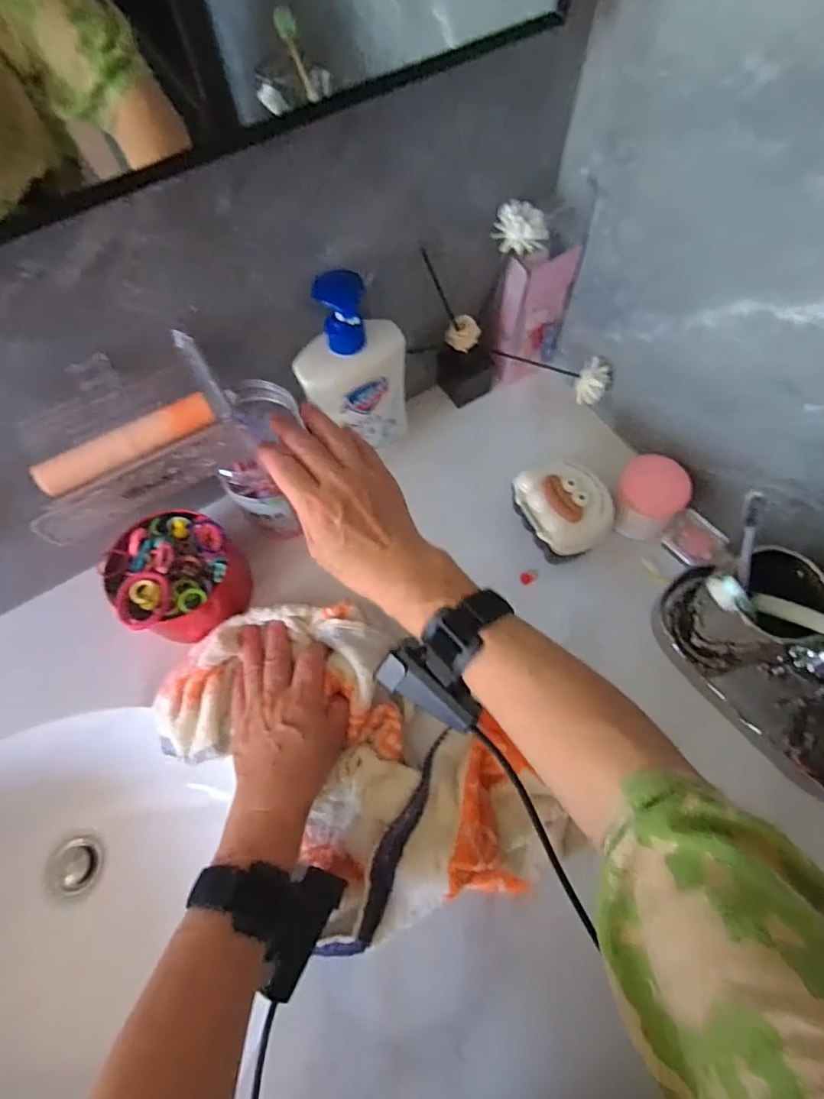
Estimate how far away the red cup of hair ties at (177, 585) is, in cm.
46.8
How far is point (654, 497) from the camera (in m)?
0.460
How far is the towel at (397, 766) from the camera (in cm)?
41.5
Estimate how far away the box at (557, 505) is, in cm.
48.3
